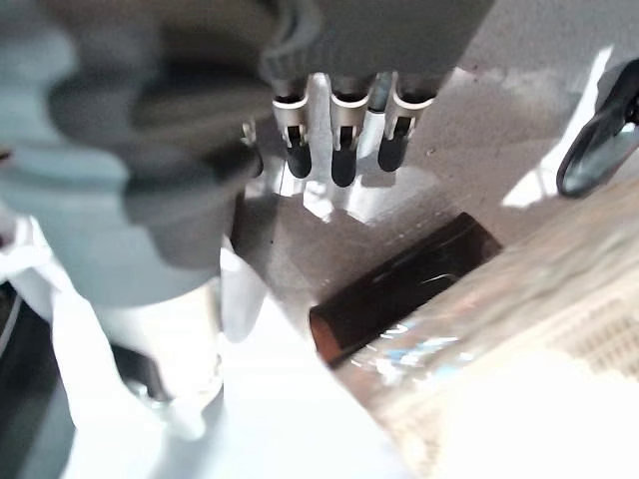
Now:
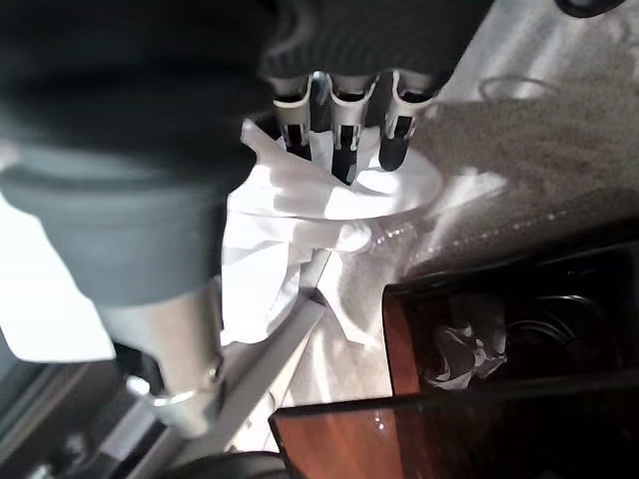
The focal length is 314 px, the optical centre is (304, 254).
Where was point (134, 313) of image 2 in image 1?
on the gripper
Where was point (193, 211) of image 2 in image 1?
on the gripper
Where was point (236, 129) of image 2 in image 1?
on the gripper
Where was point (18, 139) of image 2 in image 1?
on the gripper
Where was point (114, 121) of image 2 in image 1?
on the gripper
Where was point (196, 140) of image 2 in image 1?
on the gripper
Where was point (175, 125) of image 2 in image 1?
on the gripper
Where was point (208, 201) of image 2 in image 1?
on the gripper
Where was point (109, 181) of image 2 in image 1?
on the gripper
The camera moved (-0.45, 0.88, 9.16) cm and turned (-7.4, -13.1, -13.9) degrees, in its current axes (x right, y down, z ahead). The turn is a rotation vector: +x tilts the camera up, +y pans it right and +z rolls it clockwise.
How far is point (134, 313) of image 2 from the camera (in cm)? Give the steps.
Same point in image 1: it moves with the camera, so can't triangulate
Depth ≈ 7.0 cm
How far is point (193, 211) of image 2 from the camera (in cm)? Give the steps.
Same point in image 1: it moves with the camera, so can't triangulate
Depth ≈ 6.0 cm
